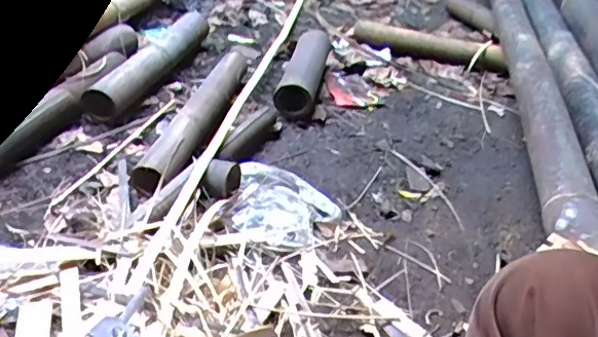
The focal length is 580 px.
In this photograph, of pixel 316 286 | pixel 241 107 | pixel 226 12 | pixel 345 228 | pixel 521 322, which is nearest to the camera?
pixel 521 322

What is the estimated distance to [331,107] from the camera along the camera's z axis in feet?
4.339

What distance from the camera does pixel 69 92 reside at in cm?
113.1

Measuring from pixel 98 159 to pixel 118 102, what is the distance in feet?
0.449

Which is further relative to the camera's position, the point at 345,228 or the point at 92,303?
the point at 345,228

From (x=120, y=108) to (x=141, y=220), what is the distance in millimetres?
387

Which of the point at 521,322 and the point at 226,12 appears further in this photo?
the point at 226,12

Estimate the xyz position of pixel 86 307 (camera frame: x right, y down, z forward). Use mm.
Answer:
(-282, 185, 770)

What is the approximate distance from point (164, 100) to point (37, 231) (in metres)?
0.461

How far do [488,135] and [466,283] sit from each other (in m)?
0.498

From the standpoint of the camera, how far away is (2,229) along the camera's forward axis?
89.5cm

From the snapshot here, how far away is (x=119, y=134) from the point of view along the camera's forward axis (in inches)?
45.11

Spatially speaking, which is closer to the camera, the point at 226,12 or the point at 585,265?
the point at 585,265

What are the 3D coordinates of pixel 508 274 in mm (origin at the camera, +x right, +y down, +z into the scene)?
(145, 74, 401)

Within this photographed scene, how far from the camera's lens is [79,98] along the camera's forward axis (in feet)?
3.719

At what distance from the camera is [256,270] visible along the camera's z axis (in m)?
0.868

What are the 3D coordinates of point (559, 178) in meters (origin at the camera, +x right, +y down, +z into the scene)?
(0.413, 0.015, 0.918)

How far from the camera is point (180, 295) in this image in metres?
0.770

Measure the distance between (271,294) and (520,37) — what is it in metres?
0.976

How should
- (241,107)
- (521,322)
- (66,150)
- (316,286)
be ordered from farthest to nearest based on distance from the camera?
1. (241,107)
2. (66,150)
3. (316,286)
4. (521,322)

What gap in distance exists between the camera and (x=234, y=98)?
4.098 feet

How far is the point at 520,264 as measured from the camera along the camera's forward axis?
0.402 metres

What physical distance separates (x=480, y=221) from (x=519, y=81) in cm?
39.0
